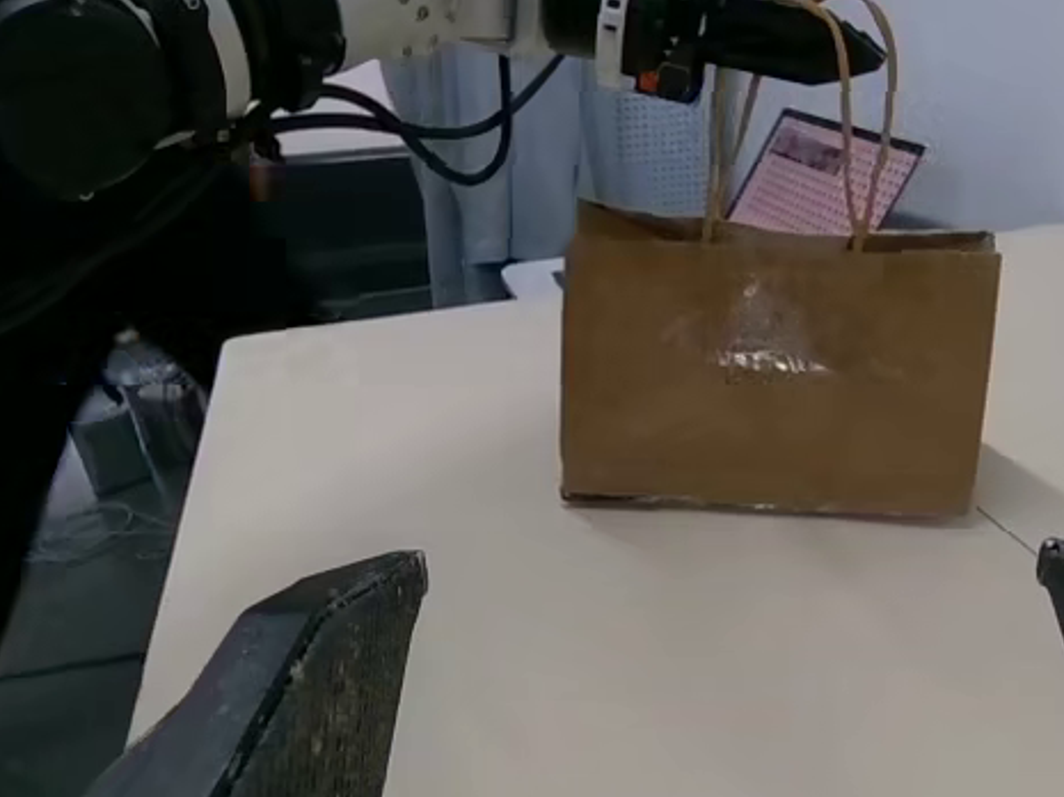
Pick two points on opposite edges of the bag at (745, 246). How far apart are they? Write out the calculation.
Actual size ~ 18.7 cm
Opposite edges: (577, 237), (998, 261)
Size in pixels = sqrt((998 - 577)**2 + (261 - 237)**2) = 422 px
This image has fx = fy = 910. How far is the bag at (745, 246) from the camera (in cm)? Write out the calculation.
Depth = focal length * actual size / size in pixels = 910 * 18.7 / 422 = 40.3 cm
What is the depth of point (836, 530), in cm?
42.7
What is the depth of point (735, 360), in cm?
42.0
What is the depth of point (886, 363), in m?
0.42
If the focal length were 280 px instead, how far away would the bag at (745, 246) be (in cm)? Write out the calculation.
Depth = focal length * actual size / size in pixels = 280 * 18.7 / 422 = 12.4 cm
